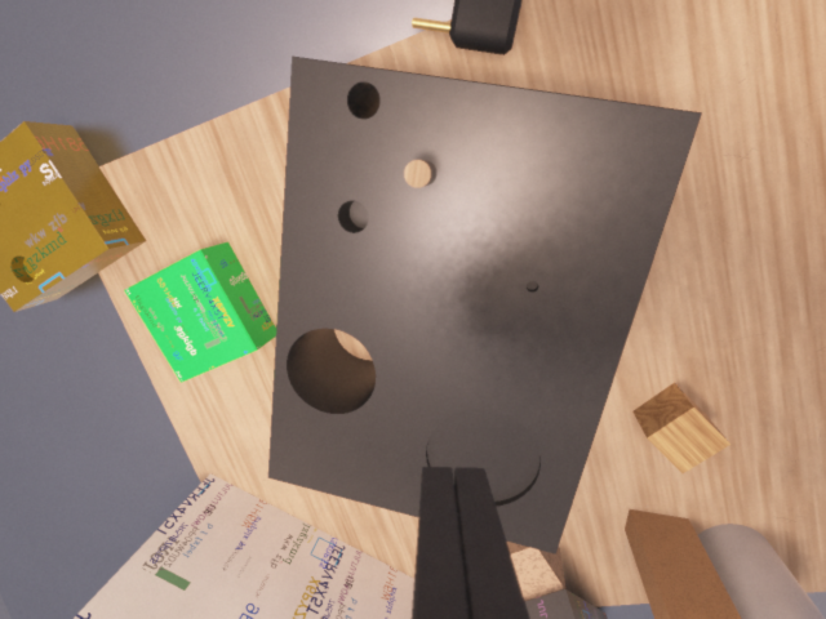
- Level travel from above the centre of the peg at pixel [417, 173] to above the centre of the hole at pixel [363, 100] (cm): 3.6
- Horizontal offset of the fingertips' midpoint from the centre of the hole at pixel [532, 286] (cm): 3.8
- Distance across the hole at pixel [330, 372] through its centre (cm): 4.4
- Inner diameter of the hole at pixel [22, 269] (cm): 1.7
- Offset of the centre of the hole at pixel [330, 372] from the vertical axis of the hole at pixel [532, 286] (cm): 10.0
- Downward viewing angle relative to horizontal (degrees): 70
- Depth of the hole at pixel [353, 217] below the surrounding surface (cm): 1.6
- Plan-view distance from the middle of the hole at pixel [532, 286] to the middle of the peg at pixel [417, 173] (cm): 6.2
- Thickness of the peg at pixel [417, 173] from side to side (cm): 1.0
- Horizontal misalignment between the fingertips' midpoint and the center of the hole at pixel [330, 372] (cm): 6.8
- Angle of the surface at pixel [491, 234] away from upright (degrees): 90
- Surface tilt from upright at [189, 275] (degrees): 90
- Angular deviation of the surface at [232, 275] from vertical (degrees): 0
